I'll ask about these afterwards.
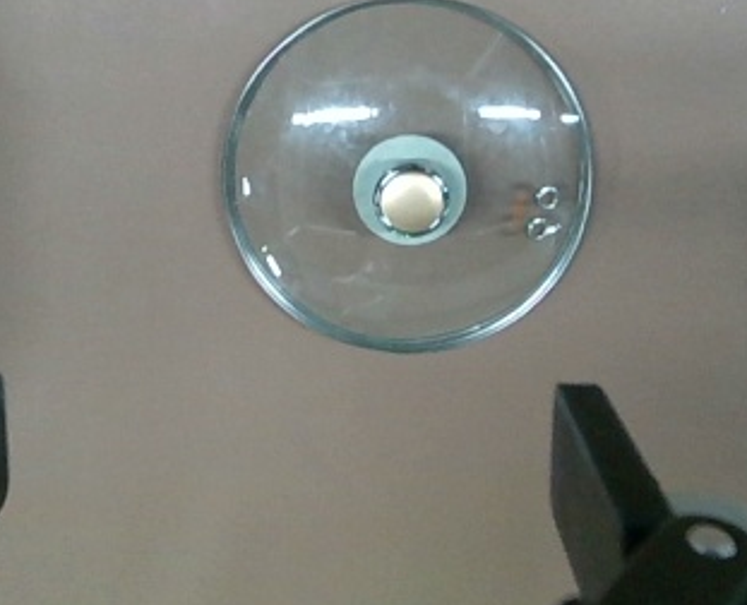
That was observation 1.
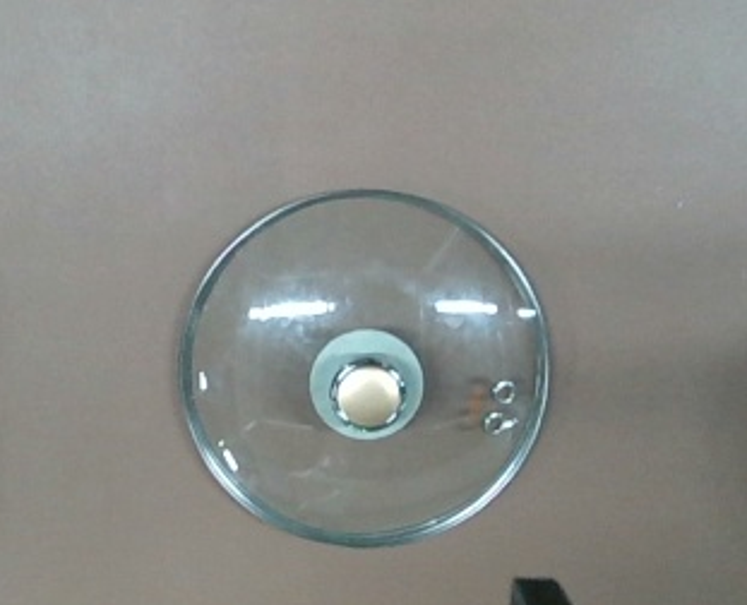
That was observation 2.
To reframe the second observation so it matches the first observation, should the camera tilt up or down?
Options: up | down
down
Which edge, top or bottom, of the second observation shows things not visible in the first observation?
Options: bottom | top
top
